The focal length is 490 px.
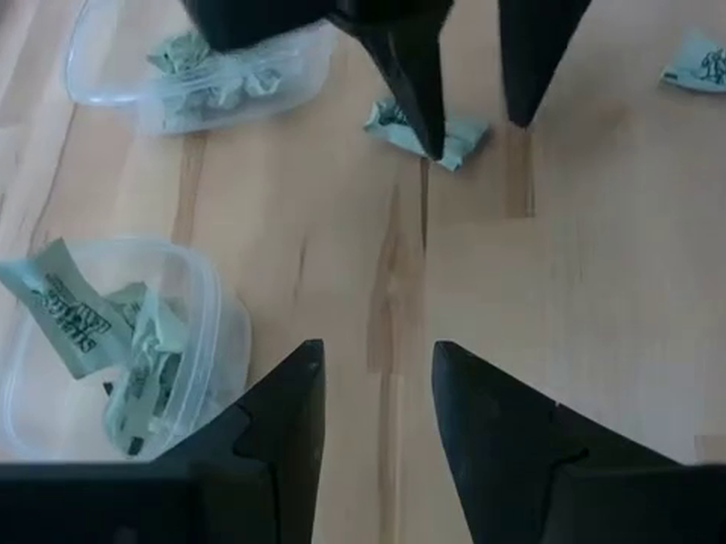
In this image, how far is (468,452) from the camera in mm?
85

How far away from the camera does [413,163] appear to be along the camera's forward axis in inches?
8.81

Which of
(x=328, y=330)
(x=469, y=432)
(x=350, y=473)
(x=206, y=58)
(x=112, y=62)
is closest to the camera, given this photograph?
(x=469, y=432)

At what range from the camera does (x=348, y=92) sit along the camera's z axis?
0.249 m

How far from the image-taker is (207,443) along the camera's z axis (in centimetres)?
6.1

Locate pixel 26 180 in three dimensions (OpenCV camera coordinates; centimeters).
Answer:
(-21.2, -5.8, 29.5)

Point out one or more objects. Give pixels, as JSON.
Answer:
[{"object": "clear tub", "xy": [135, 355]}]

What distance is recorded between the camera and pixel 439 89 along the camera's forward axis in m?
0.176

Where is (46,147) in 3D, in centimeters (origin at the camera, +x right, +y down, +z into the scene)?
(-20.3, -8.0, 30.2)

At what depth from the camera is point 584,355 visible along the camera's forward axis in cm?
17.7

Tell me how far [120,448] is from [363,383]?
93 mm

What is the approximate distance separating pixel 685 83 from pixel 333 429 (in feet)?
0.640

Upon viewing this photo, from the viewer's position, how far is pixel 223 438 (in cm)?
6.3

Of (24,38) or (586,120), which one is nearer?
(586,120)

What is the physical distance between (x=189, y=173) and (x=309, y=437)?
0.214m

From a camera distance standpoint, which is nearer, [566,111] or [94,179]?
[566,111]

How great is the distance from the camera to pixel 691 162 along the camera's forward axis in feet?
0.628

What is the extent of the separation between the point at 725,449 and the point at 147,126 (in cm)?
30.2
